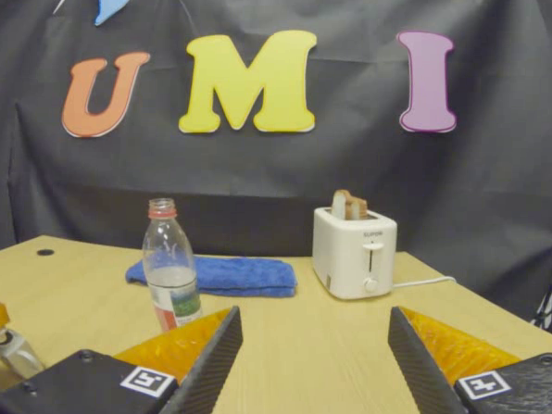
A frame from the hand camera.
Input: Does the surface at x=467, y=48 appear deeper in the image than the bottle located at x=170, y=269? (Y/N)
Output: Y
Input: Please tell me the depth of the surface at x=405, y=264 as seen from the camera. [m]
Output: about 0.671 m
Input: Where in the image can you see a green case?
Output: This image doesn't seem to have a green case in it.
